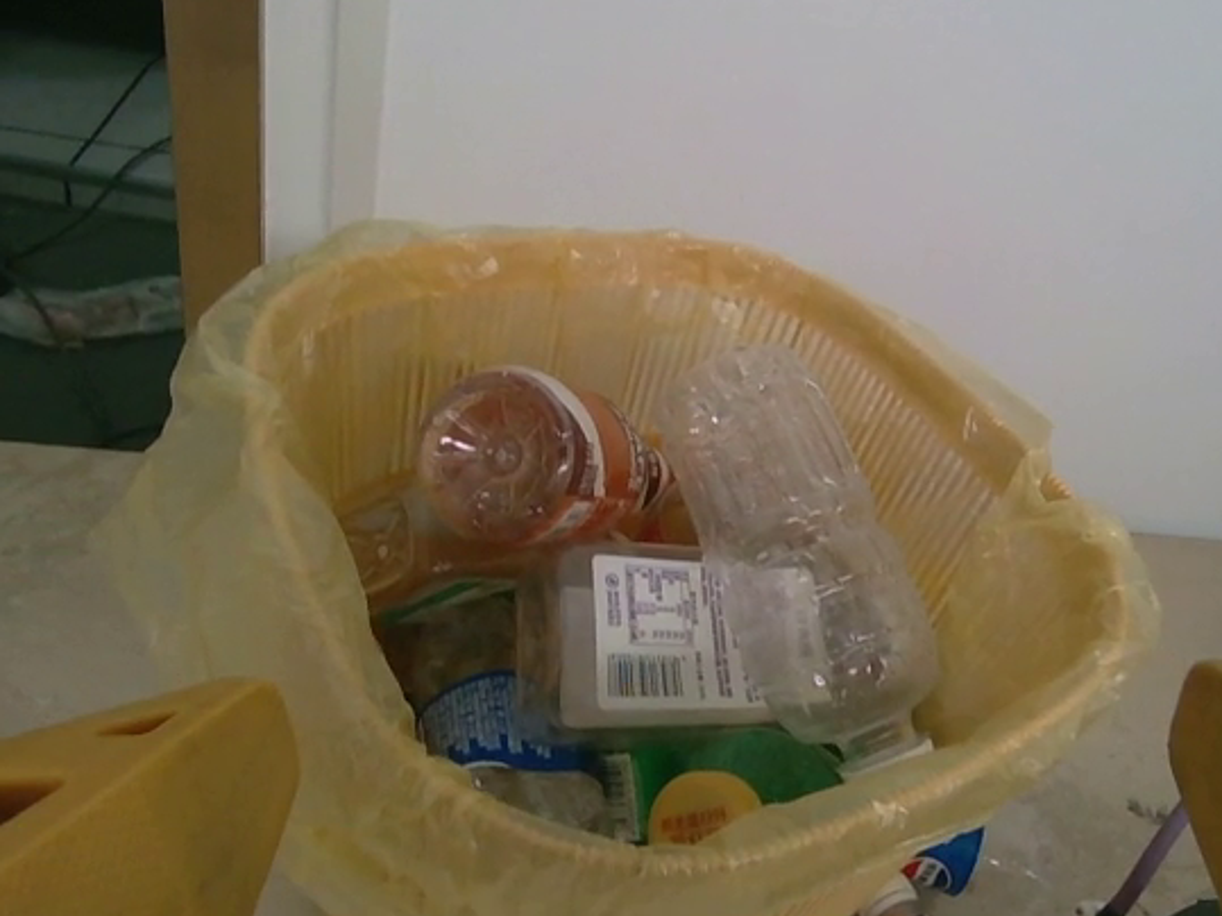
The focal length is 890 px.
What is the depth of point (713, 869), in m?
0.170
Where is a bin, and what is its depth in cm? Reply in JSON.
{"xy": [304, 386], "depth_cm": 28.3}
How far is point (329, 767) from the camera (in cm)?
17.5
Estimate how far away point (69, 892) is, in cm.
6.6
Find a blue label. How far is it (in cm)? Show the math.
Position in the image: (465, 726)
Edges: (502, 672), (502, 765)
Span in pixels = 765 − 672 = 93 px
True span ≈ 3.3 cm
Depth = focal length × true span / span in pixels = 890 × 3.3 / 93 = 31.6 cm
